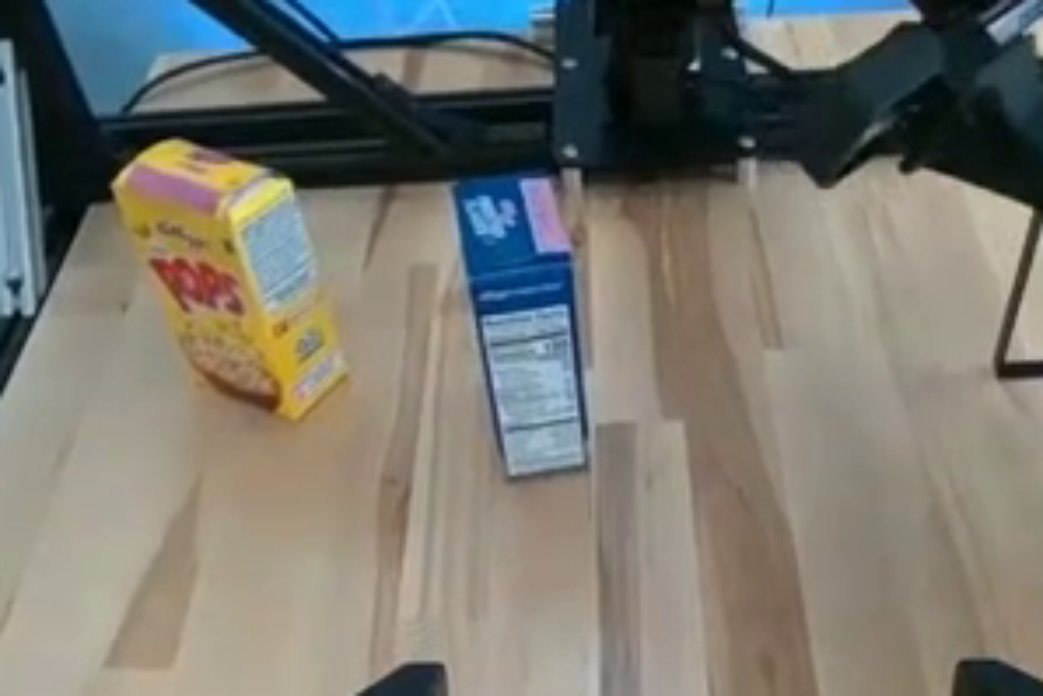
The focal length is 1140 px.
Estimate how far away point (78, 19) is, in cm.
225.6
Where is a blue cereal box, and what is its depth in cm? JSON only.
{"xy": [519, 260], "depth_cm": 45.8}
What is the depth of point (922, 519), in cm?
51.8
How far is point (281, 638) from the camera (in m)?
0.492
